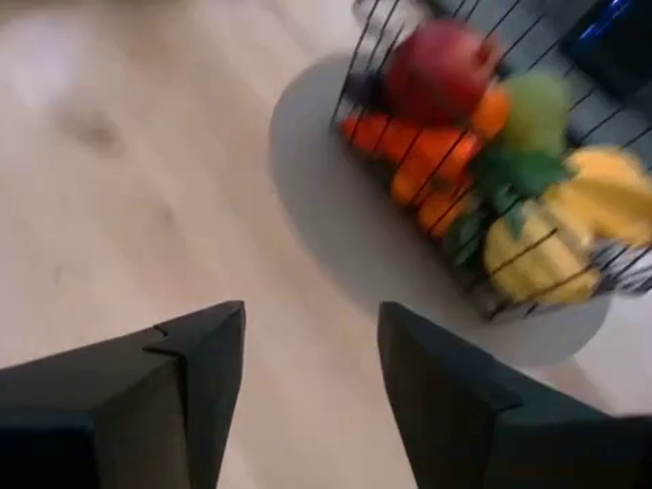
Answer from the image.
**Question:** Planning a pinch grasp on the fruit @ column 444, row 59: how wide is it (centimetres)?
**Answer:** ~7.4 centimeters

**Question:** How far is the fruit @ column 444, row 59 from where the picture was taken (centimetres)?
**Answer:** ~32.6 centimeters

